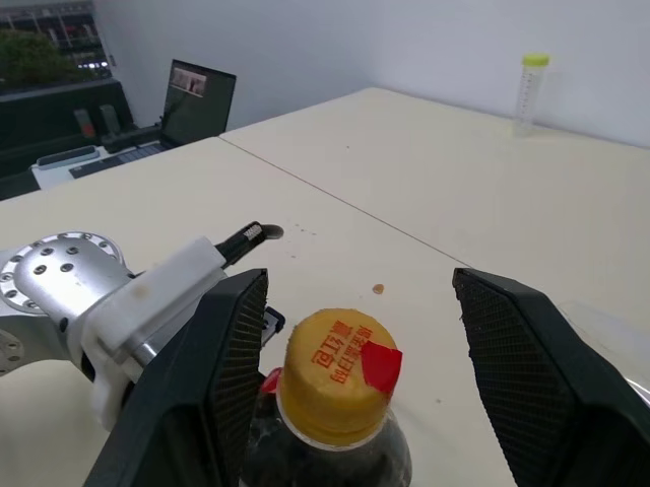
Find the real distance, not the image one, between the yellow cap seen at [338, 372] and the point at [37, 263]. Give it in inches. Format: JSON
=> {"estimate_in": 7.4}
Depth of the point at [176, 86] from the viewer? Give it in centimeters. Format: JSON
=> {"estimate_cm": 103.4}
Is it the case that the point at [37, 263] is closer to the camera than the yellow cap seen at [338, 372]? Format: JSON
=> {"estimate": false}
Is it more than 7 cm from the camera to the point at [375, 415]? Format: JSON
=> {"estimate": true}
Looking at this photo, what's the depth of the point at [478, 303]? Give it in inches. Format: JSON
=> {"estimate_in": 3.5}
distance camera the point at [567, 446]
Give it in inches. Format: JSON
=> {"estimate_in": 2.4}
